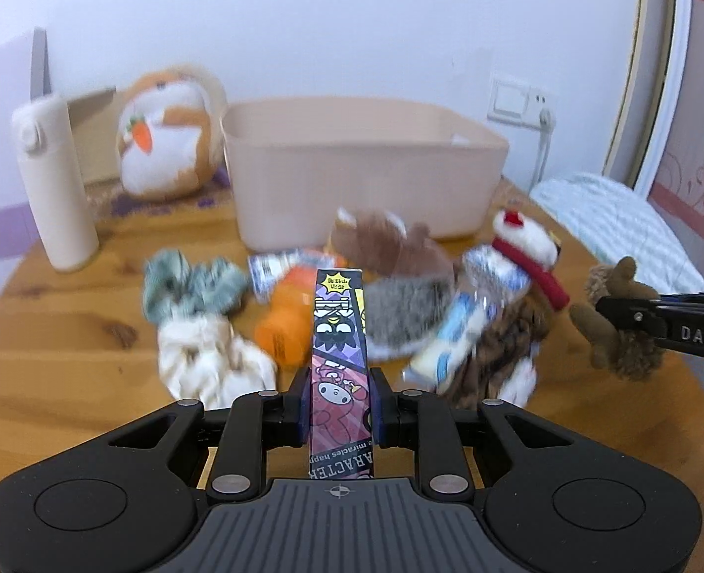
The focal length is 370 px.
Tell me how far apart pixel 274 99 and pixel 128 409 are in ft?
1.273

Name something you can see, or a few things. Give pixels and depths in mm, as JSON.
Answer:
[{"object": "beige container", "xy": [361, 172], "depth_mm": 303}, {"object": "wooden table", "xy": [45, 360], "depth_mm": 223}, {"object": "beige flask", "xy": [55, 187], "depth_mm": 260}, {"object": "orange bottle", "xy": [287, 326], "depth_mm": 232}, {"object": "long cartoon-printed box", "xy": [339, 331], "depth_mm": 150}, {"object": "orange-white plush", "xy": [164, 142], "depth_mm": 371}]

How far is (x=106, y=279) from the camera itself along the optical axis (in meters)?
0.310

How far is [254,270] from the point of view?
0.309 meters

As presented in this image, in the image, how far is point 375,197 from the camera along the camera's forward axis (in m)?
0.327

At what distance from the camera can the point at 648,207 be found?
1.557 ft

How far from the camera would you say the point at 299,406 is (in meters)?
0.103

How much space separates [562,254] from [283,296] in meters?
0.366

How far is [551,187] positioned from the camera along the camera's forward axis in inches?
23.55

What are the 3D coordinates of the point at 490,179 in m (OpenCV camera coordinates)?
(0.144, -0.112, 0.356)

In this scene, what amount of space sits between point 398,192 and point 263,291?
150 mm

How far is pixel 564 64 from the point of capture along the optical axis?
1.855 feet

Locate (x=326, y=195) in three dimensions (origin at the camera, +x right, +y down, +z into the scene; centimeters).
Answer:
(-2.2, -7.8, 31.1)

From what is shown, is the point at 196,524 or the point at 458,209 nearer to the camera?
the point at 196,524

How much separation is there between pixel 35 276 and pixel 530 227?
53.1cm

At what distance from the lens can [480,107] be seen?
0.611 metres

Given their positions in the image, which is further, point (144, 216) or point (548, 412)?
point (144, 216)

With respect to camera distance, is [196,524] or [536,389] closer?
[196,524]
